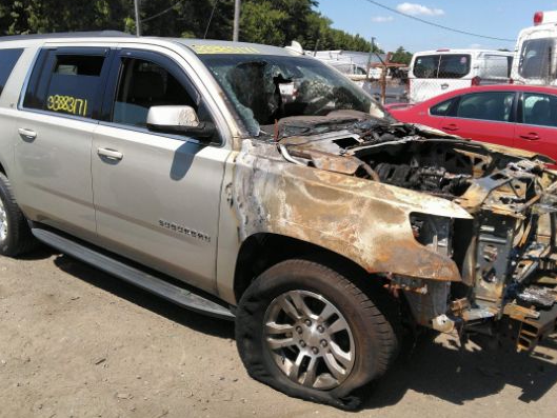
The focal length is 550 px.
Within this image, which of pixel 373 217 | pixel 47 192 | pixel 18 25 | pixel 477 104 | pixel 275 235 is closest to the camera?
pixel 373 217

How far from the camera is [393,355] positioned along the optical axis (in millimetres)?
2718

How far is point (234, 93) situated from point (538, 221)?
215 centimetres

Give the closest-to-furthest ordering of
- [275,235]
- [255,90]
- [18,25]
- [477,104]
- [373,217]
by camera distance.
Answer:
[373,217] < [275,235] < [255,90] < [477,104] < [18,25]

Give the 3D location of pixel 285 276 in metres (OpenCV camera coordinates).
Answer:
(0.04, 0.36, 2.92)

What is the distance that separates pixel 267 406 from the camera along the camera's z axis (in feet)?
9.95

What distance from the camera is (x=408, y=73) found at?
1686 cm

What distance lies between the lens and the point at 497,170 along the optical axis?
3.78 meters

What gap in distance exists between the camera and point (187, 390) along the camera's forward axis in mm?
3191

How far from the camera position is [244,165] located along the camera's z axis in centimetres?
303

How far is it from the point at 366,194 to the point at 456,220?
1.57 ft

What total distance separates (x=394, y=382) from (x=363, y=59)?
38.5m

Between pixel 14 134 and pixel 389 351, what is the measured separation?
352cm

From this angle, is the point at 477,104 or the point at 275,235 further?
the point at 477,104

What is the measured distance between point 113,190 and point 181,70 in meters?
0.95

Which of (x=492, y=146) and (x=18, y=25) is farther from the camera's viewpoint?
(x=18, y=25)

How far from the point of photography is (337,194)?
2718 mm

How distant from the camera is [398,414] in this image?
2.99 m

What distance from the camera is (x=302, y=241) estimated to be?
9.95 feet

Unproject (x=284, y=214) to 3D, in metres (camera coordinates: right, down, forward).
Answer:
(0.03, 0.03, 2.86)

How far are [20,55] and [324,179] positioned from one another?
326 cm

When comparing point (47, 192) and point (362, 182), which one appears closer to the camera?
point (362, 182)

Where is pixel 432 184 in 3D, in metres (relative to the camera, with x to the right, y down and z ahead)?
(0.97, -0.15, 3.46)
